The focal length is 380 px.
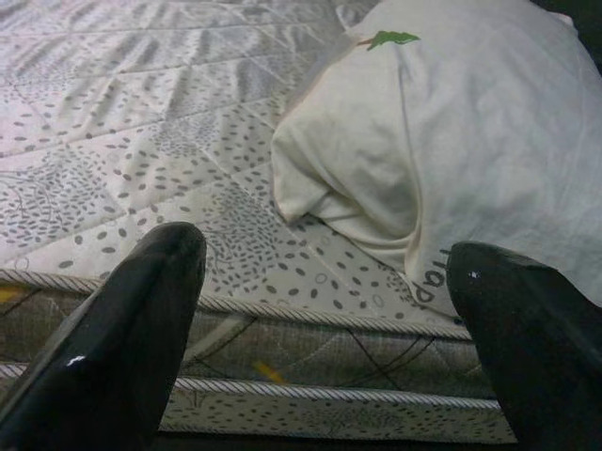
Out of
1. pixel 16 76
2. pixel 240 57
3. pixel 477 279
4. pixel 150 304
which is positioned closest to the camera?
pixel 150 304

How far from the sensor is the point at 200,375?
283 millimetres

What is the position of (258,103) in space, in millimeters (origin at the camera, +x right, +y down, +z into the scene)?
(-59, -148, 462)

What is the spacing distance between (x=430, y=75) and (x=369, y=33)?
0.106m

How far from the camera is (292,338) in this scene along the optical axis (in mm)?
278

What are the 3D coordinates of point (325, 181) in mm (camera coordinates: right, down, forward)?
(16, -38, 327)

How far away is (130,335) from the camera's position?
60mm

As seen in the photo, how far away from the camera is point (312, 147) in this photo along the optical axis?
0.313 metres

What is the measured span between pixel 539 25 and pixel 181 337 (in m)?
0.462

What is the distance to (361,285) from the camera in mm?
314

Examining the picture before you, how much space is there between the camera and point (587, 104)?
0.302 meters

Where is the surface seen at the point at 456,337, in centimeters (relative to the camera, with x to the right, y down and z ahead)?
(11.8, 8.9, 30.4)

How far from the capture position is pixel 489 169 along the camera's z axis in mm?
269

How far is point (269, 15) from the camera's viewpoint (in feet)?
2.253

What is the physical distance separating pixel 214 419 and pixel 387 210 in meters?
0.252

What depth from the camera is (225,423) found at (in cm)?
36.7

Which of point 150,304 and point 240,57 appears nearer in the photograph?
point 150,304

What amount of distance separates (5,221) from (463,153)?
0.325m

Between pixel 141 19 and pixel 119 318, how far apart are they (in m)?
0.600

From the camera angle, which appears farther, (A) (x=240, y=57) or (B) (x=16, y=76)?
(A) (x=240, y=57)

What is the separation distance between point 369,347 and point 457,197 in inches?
5.06

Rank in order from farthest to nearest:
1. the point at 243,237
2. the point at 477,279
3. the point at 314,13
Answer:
the point at 314,13 > the point at 243,237 > the point at 477,279

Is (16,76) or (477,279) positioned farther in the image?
(16,76)
